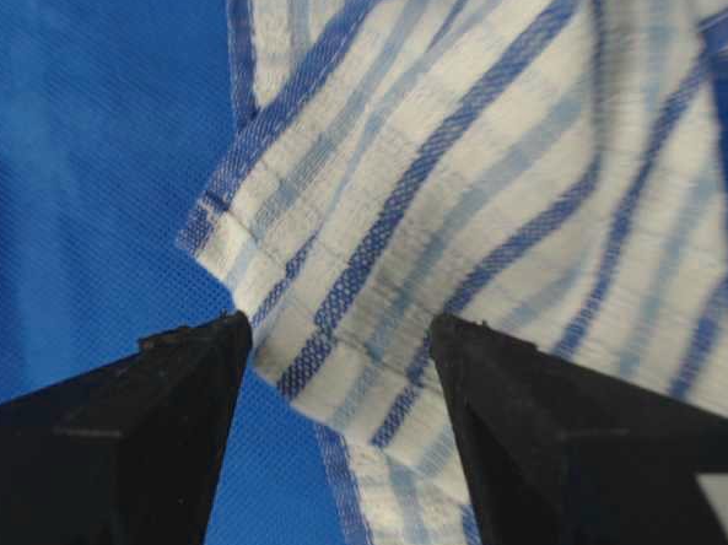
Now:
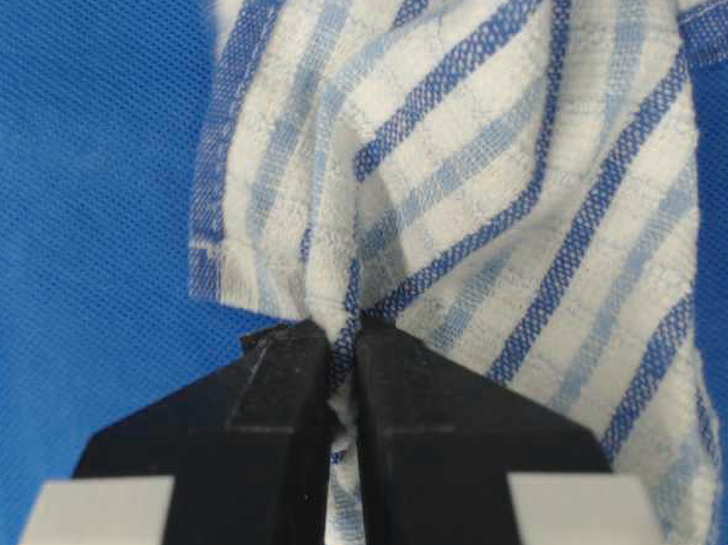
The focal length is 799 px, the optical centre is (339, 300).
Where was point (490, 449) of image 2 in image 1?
on the gripper
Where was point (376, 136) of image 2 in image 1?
[427, 139]
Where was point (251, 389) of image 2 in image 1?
on the gripper
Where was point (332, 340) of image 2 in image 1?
moved
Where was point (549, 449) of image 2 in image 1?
on the gripper
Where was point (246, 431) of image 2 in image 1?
on the gripper
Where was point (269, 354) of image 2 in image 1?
on the gripper
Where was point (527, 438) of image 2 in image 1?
on the gripper
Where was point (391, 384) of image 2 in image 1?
on the gripper
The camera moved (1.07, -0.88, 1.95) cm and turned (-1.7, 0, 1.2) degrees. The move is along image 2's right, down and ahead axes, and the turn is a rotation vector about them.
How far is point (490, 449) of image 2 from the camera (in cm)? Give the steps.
Same point in image 1: it moves with the camera, so can't triangulate
Depth by eye ≈ 8.3 cm
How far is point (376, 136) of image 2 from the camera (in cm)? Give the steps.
Same point in image 1: (427, 139)
Lens distortion: small
Without the rotation = (427, 139) rotated by (1.7, 0, -1.2) degrees = (424, 112)
Shift in x = 424 - 376 = 48 px
Pixels from centre = 424 - 339 = 85 px
Depth = (focal length × move right - pixels from centre × move ahead) / shift = (799 × 1.07 - 85 × 1.95) / 48 = (854.93 - 165.75) / 48 = 689.18 / 48 = 14.4 cm
